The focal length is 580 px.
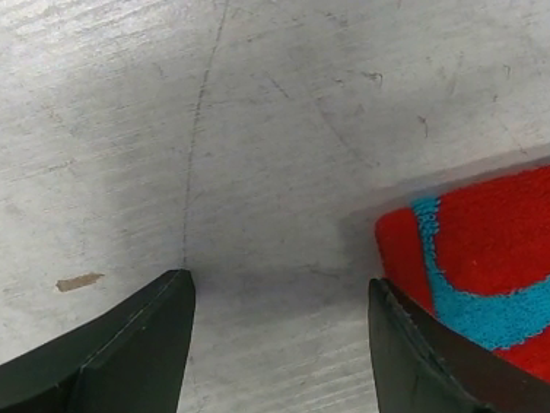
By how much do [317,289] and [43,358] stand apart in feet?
0.270

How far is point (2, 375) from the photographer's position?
0.083 m

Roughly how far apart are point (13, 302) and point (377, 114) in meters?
0.106

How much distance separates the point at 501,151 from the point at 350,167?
0.127 ft

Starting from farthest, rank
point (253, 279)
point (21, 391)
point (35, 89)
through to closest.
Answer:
point (253, 279), point (35, 89), point (21, 391)

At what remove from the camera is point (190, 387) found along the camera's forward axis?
16.8cm

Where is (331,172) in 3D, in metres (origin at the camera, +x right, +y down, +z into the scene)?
(0.014, -0.008, 0.143)

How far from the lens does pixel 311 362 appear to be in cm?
16.7

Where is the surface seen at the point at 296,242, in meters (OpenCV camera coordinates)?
(0.006, 0.010, 0.150)

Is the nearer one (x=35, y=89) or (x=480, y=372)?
(x=480, y=372)

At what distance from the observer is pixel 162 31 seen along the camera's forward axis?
0.127 meters

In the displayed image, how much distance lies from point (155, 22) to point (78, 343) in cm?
7.0

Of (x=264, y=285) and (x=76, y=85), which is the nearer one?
(x=76, y=85)

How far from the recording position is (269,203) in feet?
0.477

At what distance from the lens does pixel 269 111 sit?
0.136m

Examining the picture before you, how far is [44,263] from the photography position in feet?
0.487

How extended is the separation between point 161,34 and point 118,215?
0.149 ft

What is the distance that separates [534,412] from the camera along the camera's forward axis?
0.064 m

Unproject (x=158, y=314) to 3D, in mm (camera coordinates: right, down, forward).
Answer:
(-24, 22, 118)

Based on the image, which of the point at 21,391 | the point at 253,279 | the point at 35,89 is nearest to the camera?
the point at 21,391

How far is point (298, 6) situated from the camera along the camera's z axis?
127 millimetres

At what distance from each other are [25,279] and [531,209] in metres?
0.133

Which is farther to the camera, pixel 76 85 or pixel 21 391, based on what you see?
pixel 76 85
